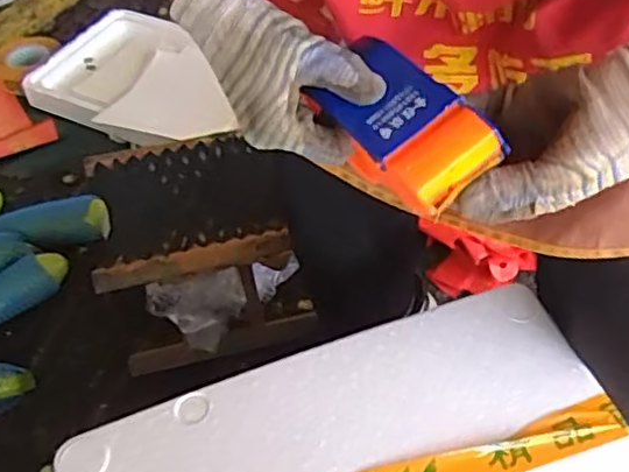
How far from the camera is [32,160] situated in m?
1.345

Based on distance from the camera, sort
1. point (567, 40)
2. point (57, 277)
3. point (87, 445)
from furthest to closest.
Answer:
1. point (57, 277)
2. point (87, 445)
3. point (567, 40)

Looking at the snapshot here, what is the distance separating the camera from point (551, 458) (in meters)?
0.602

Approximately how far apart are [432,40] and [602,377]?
1.075ft

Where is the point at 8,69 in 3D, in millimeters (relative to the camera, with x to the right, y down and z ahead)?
(-594, -324, 1475)

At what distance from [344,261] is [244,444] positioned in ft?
0.737

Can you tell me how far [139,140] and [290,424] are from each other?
0.810 metres

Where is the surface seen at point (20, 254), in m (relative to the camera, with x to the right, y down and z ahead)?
(-0.443, 0.029, 1.141)

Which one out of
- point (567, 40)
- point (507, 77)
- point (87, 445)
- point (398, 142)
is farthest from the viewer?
point (87, 445)

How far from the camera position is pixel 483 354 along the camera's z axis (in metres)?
0.677

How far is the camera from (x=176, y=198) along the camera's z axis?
1.009 metres

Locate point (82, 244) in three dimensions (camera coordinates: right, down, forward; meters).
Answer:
(-0.373, 0.014, 1.215)

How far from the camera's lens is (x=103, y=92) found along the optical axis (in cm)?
144.4

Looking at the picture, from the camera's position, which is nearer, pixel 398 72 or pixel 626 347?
pixel 398 72

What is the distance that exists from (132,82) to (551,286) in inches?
38.25

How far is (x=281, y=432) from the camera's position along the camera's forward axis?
0.622 metres

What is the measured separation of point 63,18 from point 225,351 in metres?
0.911

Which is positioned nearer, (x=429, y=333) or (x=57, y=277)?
(x=429, y=333)

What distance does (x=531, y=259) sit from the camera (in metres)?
1.113

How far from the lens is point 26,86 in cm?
141.4

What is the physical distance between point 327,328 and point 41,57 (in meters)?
0.846

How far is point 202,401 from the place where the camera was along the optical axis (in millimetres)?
652
